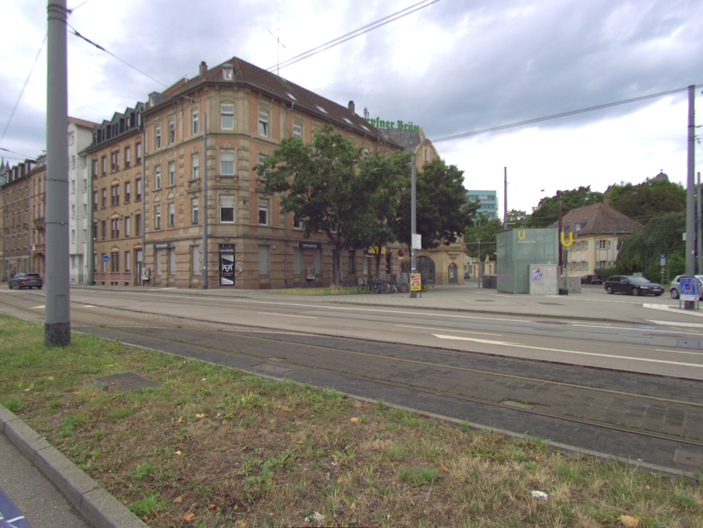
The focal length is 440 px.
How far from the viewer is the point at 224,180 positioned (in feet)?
108

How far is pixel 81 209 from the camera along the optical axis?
4770 cm

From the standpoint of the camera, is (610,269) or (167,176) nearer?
(167,176)

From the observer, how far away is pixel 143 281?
126 feet

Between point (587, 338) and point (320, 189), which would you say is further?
point (320, 189)

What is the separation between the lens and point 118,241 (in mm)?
41984

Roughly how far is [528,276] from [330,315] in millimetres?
16929

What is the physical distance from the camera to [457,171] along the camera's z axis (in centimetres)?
3930

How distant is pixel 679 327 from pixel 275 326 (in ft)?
38.4

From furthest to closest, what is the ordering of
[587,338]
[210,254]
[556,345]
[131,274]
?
[131,274] → [210,254] → [587,338] → [556,345]

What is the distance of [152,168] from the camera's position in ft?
126

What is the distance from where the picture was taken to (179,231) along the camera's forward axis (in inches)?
1392

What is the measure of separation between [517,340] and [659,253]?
59.8m

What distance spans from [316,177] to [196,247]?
44.1ft

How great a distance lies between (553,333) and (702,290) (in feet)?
39.3

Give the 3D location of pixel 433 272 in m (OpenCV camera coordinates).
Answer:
(12.23, 1.26, 67.04)

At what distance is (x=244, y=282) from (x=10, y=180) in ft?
189

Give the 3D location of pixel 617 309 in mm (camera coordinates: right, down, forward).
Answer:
(10345, 1735, 17697)

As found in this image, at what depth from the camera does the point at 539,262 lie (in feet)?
93.5

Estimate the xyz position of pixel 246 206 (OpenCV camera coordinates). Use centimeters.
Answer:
(-815, -434, 3339)

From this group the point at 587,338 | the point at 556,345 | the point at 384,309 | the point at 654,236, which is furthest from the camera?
the point at 654,236

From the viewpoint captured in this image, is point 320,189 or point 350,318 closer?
point 350,318

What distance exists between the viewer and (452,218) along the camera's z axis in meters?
41.4
